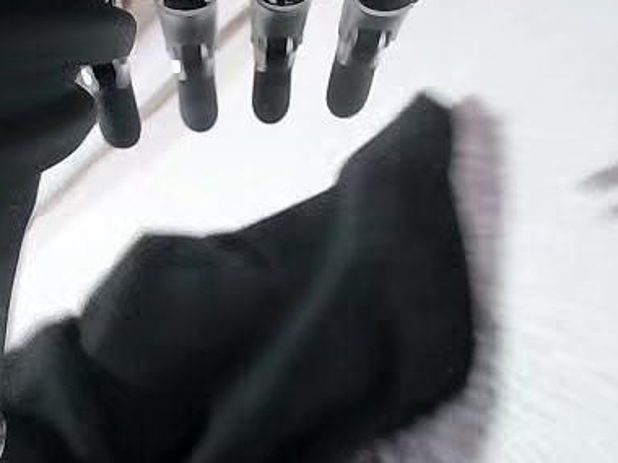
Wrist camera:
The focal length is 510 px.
Input: In this image, which is closer: the point at (85, 21) or the point at (280, 99)?
Output: point at (85, 21)
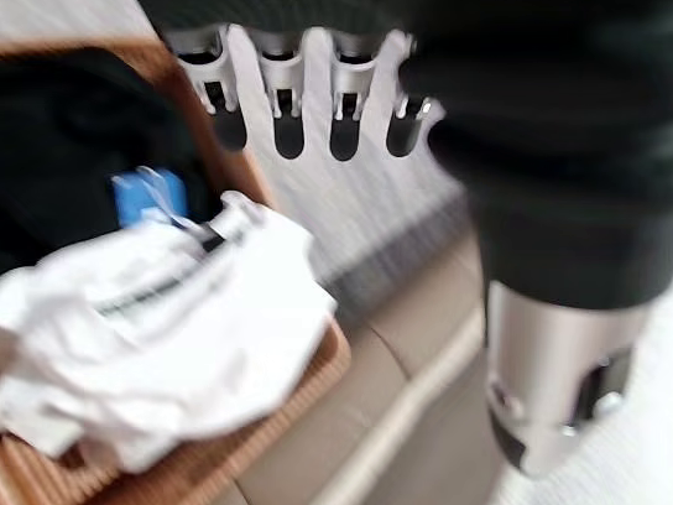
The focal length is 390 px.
Input: In this image, which is closer: the point at (632, 293) or the point at (177, 478)?
Output: point at (632, 293)
